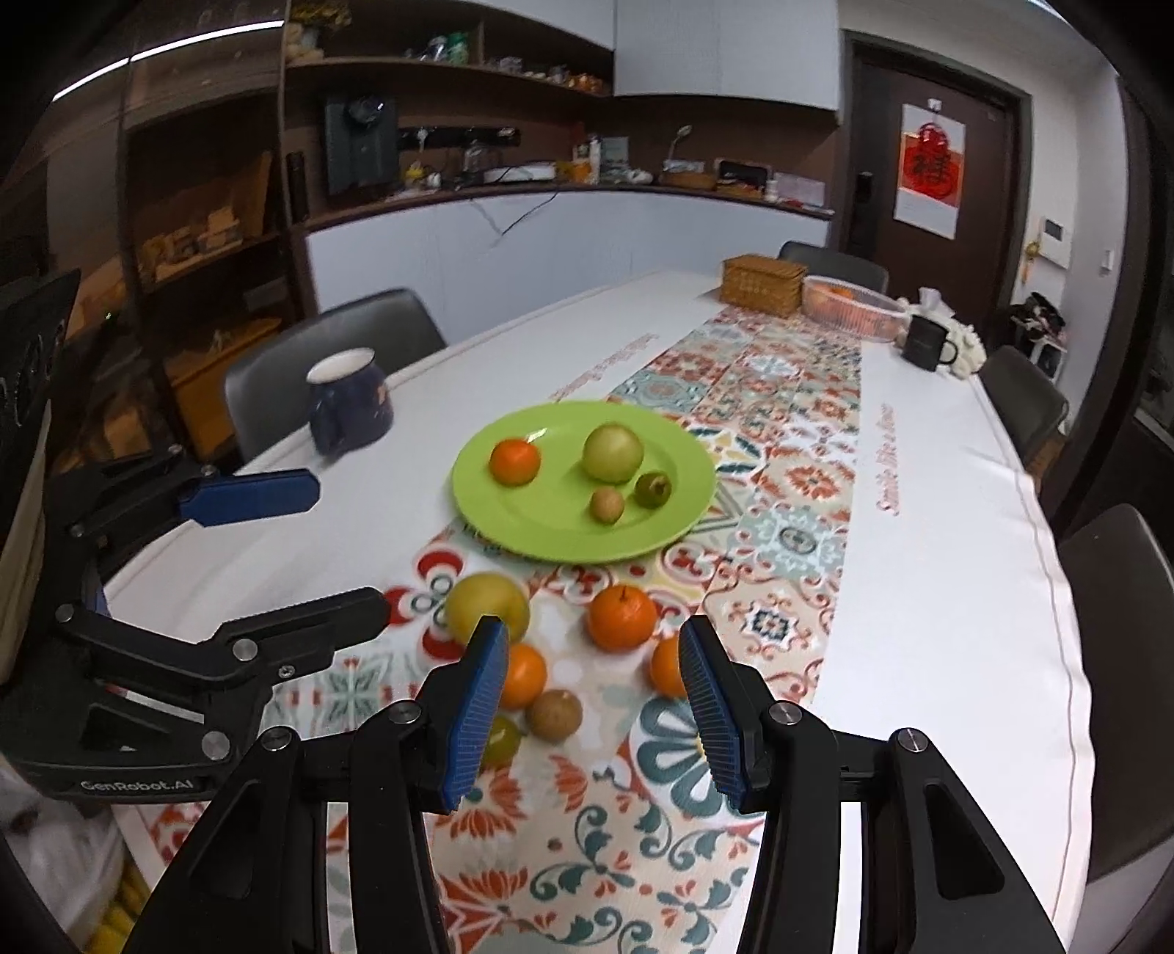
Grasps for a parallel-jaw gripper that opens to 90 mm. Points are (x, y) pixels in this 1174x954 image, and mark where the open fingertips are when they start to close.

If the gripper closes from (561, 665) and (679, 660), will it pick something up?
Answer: No

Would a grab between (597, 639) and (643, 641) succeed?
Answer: No

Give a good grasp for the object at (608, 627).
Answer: [[598, 584], [632, 685]]

